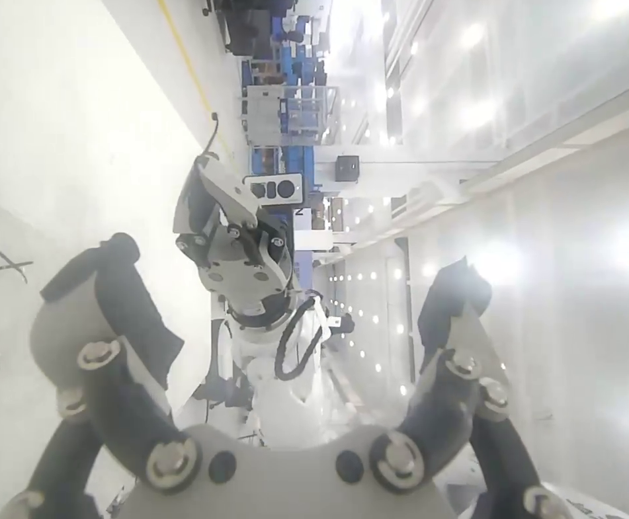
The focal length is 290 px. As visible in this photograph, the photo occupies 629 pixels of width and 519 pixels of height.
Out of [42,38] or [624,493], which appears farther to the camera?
[624,493]

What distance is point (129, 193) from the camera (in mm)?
385

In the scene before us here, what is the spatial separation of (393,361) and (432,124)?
15.262 ft

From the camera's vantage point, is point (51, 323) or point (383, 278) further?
point (383, 278)

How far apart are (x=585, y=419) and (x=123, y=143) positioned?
5272 mm

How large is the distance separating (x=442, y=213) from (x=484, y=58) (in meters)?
2.41

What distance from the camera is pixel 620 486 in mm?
3499

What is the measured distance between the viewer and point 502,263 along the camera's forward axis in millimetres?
4685

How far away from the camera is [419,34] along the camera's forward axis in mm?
5641

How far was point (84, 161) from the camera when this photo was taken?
29.9cm

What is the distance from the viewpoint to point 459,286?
0.11 meters

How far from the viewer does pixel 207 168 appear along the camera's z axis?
174 millimetres

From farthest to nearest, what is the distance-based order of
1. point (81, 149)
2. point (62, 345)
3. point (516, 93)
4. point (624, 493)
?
point (516, 93) → point (624, 493) → point (81, 149) → point (62, 345)

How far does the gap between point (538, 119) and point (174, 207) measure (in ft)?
17.38

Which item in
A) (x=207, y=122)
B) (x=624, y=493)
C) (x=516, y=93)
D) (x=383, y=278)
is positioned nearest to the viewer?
(x=207, y=122)

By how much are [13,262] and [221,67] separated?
4.09 metres

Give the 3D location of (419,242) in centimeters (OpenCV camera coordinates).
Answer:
(204.8, -33.3, 601.8)

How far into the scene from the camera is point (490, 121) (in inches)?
184.38

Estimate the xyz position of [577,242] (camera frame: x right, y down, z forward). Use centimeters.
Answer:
(324.6, -21.0, 393.5)

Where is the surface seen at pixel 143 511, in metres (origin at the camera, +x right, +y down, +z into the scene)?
(-0.030, 0.044, 0.050)

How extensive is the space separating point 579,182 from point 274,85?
4.42m

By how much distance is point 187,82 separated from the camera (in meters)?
2.37

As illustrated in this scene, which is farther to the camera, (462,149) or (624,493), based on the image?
(462,149)
